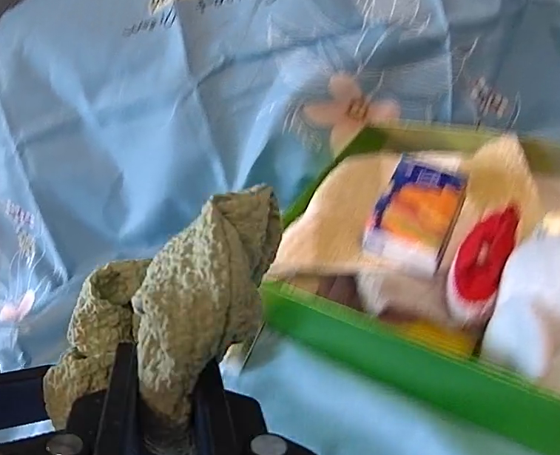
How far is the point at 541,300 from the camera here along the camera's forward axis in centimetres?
19.5

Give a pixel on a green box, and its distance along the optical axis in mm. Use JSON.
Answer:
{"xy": [426, 382], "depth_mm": 244}

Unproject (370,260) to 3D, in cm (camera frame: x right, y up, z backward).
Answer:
(6.0, -2.1, -29.4)

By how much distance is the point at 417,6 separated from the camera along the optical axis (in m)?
0.343

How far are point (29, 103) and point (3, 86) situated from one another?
0.046 metres

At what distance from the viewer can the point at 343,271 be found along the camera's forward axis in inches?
11.76

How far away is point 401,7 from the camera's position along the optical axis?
346 millimetres

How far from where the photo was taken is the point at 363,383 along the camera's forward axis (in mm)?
292

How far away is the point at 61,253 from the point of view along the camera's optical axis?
529mm

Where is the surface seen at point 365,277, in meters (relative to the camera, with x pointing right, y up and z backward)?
(0.056, -0.031, -0.288)

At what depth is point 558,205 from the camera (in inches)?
12.95

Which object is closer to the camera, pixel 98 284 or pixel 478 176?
pixel 98 284

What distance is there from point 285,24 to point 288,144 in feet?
0.359

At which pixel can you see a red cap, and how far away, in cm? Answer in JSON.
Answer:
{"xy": [482, 263], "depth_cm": 23.8}

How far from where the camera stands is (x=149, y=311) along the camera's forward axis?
10.2cm

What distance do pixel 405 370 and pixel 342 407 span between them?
0.193 feet

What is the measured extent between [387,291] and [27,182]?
17.72 inches

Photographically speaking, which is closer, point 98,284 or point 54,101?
point 98,284

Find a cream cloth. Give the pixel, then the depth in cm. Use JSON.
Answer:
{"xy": [337, 211], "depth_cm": 31.5}

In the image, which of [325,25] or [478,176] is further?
[325,25]
